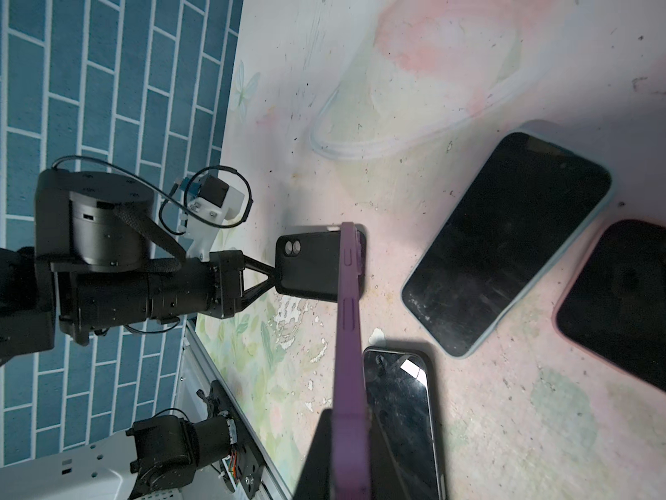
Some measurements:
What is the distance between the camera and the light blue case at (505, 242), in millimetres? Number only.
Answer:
187
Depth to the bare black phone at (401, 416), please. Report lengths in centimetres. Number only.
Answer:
24.1
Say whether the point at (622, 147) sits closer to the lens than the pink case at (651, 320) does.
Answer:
no
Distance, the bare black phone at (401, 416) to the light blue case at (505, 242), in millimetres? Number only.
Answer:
162
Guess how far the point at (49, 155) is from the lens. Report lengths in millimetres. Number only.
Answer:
483
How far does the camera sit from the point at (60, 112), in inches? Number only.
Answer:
18.9
